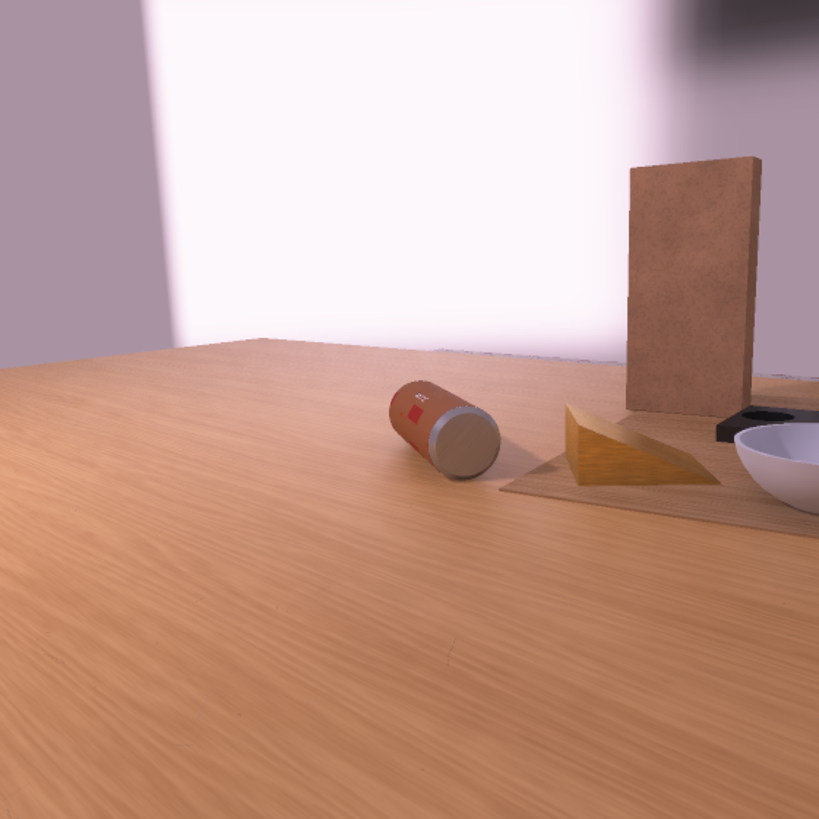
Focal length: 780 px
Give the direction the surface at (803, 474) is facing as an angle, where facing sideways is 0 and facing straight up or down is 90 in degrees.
20
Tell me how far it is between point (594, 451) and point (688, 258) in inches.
11.0
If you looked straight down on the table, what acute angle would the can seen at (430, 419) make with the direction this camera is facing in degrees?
14
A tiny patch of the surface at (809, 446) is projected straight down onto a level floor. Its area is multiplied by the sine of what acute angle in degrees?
29
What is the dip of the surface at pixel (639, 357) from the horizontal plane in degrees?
90
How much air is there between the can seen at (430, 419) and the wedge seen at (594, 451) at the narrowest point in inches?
2.0
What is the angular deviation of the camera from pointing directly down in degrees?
79
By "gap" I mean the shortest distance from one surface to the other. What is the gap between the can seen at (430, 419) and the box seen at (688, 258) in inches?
7.8
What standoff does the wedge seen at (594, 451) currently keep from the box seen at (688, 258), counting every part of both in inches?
5.6
